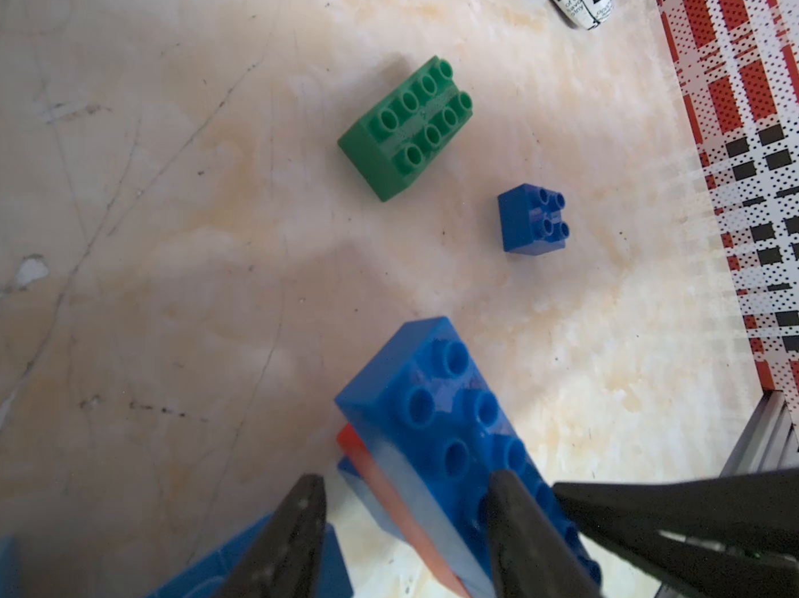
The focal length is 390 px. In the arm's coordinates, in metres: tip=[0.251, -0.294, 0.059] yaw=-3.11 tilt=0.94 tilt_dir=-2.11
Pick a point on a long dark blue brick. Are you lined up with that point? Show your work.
Long dark blue brick: at (447, 410)
Spot straight below the gripper: (403, 492)
Offset right in the picture ≈ 0.010 m
Offset up in the picture ≈ 0.018 m
Picture right, in the arm's axes = (cos(yaw), sin(yaw)) = (cos(-3.11), sin(-3.11)) = (-1.000, -0.032)
Picture up, in the arm's axes = (-sin(yaw), cos(yaw)) = (0.032, -1.000)
Move = offset right × picture right + offset up × picture up = 0.010 × (-1.000, -0.032) + 0.018 × (0.032, -1.000) = (-0.009, -0.018) m
Goal = tip + move = (0.251, -0.294) + (-0.009, -0.018) = (0.242, -0.312) m
Distance to move = √((-0.009)² + (-0.018)²) = 0.02012 m
Lined up (within 0.02 m)? 0.02012 ≥ 0.02, so no
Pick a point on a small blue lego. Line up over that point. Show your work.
Small blue lego: at (532, 220)
Spot straight below the gripper: (403, 492)
Offset right in the picture ≈ 0.107 m
Offset up in the picture ≈ 0.105 m
Picture right, in the arm's axes = (cos(yaw), sin(yaw)) = (cos(-3.11), sin(-3.11)) = (-1.000, -0.032)
Picture up, in the arm's axes = (-sin(yaw), cos(yaw)) = (0.032, -1.000)
Move = offset right × picture right + offset up × picture up = 0.107 × (-1.000, -0.032) + 0.105 × (0.032, -1.000) = (-0.104, -0.108) m
Goal = tip + move = (0.251, -0.294) + (-0.104, -0.108) = (0.147, -0.402) m
Distance to move = √((-0.104)² + (-0.108)²) = 0.150 m
Lined up already (within 0.02 m)? 0.150 ≥ 0.02, so no
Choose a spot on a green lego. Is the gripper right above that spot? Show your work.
Green lego: at (406, 126)
Spot straight below the gripper: (403, 492)
Offset right in the picture ≈ 0.022 m
Offset up in the picture ≈ 0.122 m
Picture right, in the arm's axes = (cos(yaw), sin(yaw)) = (cos(-3.11), sin(-3.11)) = (-1.000, -0.032)
Picture up, in the arm's axes = (-sin(yaw), cos(yaw)) = (0.032, -1.000)
Move = offset right × picture right + offset up × picture up = 0.022 × (-1.000, -0.032) + 0.122 × (0.032, -1.000) = (-0.018, -0.123) m
Goal = tip + move = (0.251, -0.294) + (-0.018, -0.123) = (0.233, -0.417) m
Distance to move = √((-0.018)² + (-0.123)²) = 0.124 m
Lined up (within 0.02 m)? 0.124 ≥ 0.02, so no
